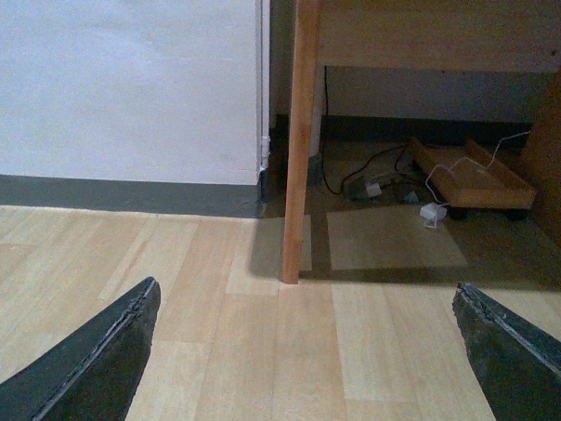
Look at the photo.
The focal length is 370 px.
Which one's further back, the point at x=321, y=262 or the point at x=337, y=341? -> The point at x=321, y=262.
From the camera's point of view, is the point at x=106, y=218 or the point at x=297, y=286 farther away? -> My answer is the point at x=106, y=218.
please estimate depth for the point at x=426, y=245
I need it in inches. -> Roughly 39.9 inches from the viewpoint.
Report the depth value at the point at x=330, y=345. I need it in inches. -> 28.2 inches from the camera.
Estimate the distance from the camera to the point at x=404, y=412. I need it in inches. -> 23.7 inches or so.
